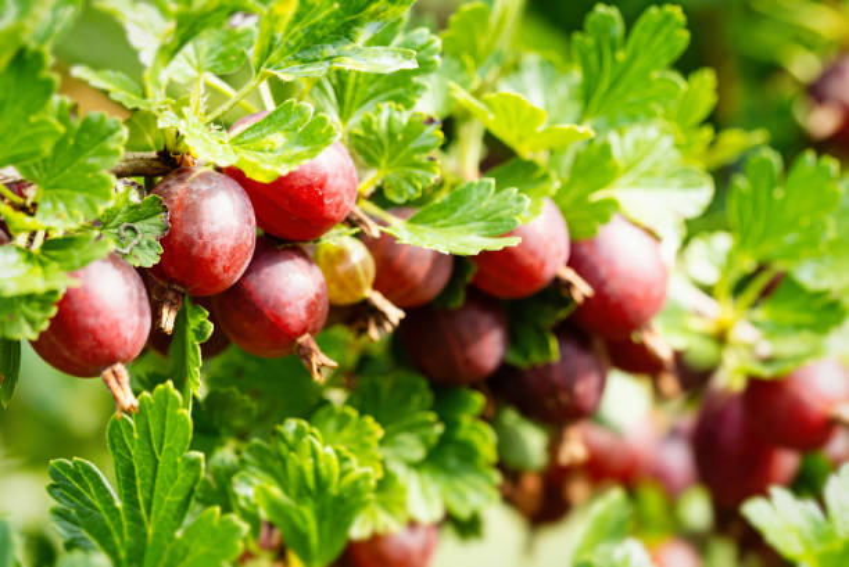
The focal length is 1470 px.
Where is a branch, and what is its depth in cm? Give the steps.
Pixel: (144, 164)
Edges: (113, 168), (176, 161)
Span in pixels = sqrt((176 - 113)^2 + (168 - 161)^2) = 63 px
Actual span: about 1.0 cm
Distance = focal length * actual span / span in pixels = 1470 * 1.0 / 63 = 23.3 cm
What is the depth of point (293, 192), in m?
0.236
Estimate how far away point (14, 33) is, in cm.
19.7
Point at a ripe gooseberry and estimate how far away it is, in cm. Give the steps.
Pixel: (203, 236)
Edges: (169, 333), (214, 172)
Span in pixels = sqrt((214 - 169)^2 + (333 - 172)^2) = 167 px
Actual span: about 2.6 cm
Distance = focal length * actual span / span in pixels = 1470 * 2.6 / 167 = 22.9 cm
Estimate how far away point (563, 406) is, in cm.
31.2
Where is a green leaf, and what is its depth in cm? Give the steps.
Pixel: (264, 140)
Edges: (190, 147), (337, 135)
Span in pixels = sqrt((337 - 190)^2 + (147 - 135)^2) = 147 px
Actual span: about 2.3 cm
Distance = focal length * actual span / span in pixels = 1470 * 2.3 / 147 = 23.0 cm
